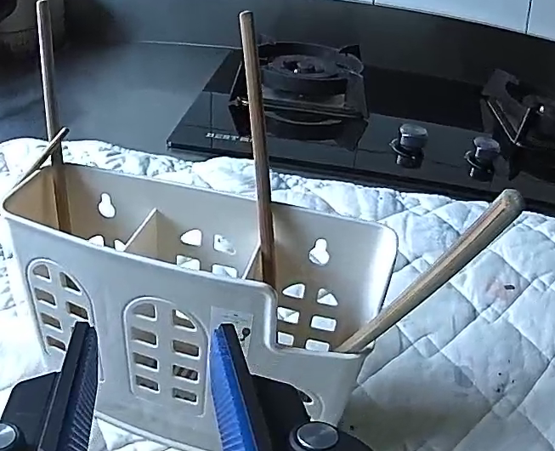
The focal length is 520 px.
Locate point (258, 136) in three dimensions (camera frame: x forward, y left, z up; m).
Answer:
(0.256, 0.009, 0.043)

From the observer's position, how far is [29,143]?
584 millimetres

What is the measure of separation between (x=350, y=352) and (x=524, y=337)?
0.25m

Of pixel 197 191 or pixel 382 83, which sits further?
pixel 382 83

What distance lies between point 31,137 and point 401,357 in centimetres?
56.0

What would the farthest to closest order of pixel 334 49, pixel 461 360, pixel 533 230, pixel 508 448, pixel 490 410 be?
pixel 334 49 → pixel 533 230 → pixel 461 360 → pixel 490 410 → pixel 508 448

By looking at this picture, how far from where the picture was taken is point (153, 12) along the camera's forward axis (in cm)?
100.2

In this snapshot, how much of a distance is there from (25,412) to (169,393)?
19.6 centimetres

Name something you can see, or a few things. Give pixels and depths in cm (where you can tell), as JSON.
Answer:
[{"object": "white slotted utensil holder", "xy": [193, 294], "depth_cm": 22.3}, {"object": "gas stove", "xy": [405, 123]}]

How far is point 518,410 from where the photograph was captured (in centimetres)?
34.5

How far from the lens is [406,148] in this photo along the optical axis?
0.69 metres

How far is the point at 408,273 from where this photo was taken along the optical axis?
460 millimetres

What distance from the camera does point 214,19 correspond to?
39.40 inches

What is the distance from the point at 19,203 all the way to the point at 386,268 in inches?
7.60

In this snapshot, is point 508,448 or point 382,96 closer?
point 508,448

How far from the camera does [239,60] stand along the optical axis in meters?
0.94

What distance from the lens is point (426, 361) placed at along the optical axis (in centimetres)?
37.9

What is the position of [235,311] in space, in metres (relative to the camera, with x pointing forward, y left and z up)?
(0.224, 0.017, -0.037)
